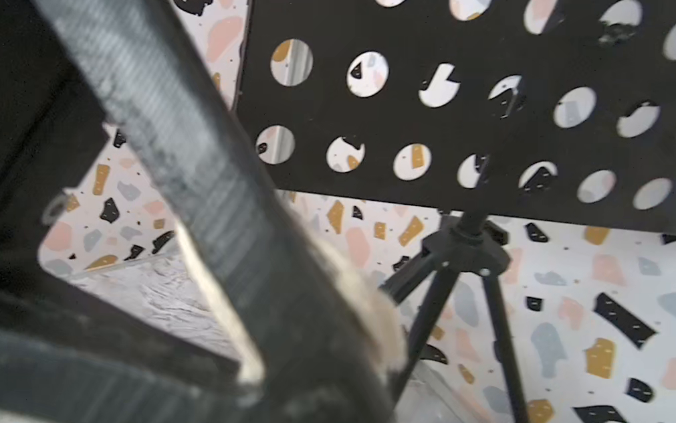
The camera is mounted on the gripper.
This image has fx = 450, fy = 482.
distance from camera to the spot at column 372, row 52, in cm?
It's about 25.2 centimetres away.
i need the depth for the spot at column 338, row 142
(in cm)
Estimated at 28.0 centimetres.
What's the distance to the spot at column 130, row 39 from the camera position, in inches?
Depth: 1.7 inches.
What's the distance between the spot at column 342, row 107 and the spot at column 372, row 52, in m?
Just about 0.029 metres.
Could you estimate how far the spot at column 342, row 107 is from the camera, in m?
The camera is 0.260 metres from the spot at column 342, row 107.
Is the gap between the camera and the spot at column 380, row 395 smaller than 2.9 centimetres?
no
